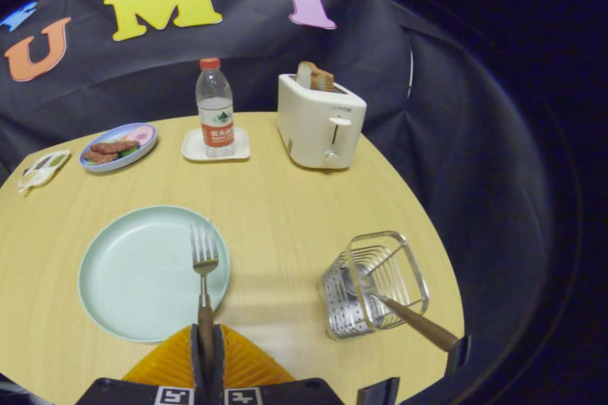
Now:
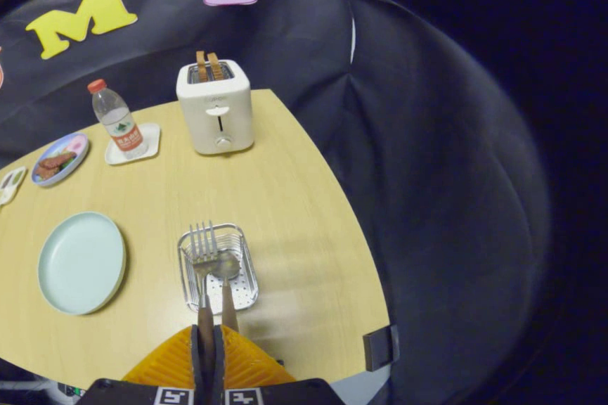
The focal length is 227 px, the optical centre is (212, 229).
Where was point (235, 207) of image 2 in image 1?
[345, 223]
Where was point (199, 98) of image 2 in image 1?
[326, 104]
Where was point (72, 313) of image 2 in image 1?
[129, 336]
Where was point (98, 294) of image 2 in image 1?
[174, 313]
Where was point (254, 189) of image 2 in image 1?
[358, 208]
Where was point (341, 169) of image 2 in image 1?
hidden
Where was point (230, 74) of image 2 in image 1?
[339, 90]
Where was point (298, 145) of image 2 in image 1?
[384, 172]
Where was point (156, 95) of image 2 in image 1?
hidden
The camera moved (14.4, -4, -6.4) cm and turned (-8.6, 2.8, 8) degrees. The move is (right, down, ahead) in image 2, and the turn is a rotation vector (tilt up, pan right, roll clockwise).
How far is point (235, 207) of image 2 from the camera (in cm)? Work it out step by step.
Match in image 1: (345, 223)
Lens distortion: too large to triangulate
Depth ≈ 37.0 cm
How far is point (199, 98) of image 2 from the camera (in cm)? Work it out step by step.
Match in image 1: (326, 104)
Lens distortion: too large to triangulate
Depth ≈ 29.5 cm
